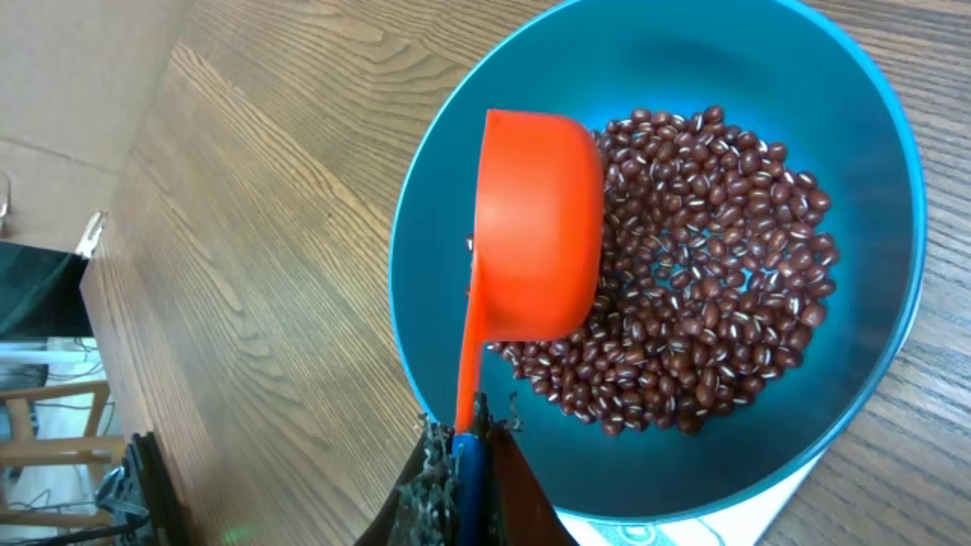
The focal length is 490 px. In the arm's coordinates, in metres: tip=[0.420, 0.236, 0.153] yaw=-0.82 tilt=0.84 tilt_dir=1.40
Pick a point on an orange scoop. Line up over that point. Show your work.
Orange scoop: pixel (540, 173)
Spot straight below the gripper: (647, 415)
Error right in the picture ~ 0.009 m (as if seen from straight overhead; perspective puts the point's pixel left of the landing spot)
Error up in the picture ~ 0.059 m
Picture right, in the arm's axes = (cos(yaw), sin(yaw)) = (cos(-0.82), sin(-0.82)) = (0.682, -0.731)
Picture up, in the arm's axes = (-sin(yaw), cos(yaw)) = (0.731, 0.682)
Move = error right * picture right + error up * picture up = 0.009 * (0.682, -0.731) + 0.059 * (0.731, 0.682) = (0.049, 0.034) m
Goal = tip + move = (0.420, 0.236) + (0.049, 0.034) = (0.469, 0.270) m
Length of the move = sqrt(0.049**2 + 0.034**2) = 0.060 m
Lined up before moving (within 0.02 m)? 0.060 >= 0.02, so no
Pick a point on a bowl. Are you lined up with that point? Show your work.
Bowl: pixel (609, 55)
Spot straight below the gripper: (647, 415)
Error right in the picture ~ 0.002 m
Error up in the picture ~ 0.133 m
Picture right, in the arm's axes = (cos(yaw), sin(yaw)) = (cos(-0.82), sin(-0.82)) = (0.682, -0.731)
Picture up, in the arm's axes = (-sin(yaw), cos(yaw)) = (0.731, 0.682)
Move = error right * picture right + error up * picture up = 0.002 * (0.682, -0.731) + 0.133 * (0.731, 0.682) = (0.099, 0.089) m
Goal = tip + move = (0.420, 0.236) + (0.099, 0.089) = (0.519, 0.325) m
Length of the move = sqrt(0.099**2 + 0.089**2) = 0.133 m
Lined up (within 0.02 m)? 0.133 >= 0.02, so no
